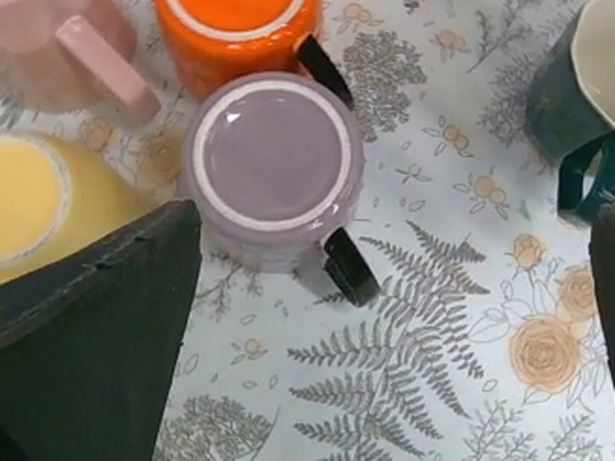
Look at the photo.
From the viewpoint of someone looking out from the camera, is the handle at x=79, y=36 on their right or left?
left
In the camera's view, shifting the gripper which way, right or left, would widen the sideways gap to the handle?
right
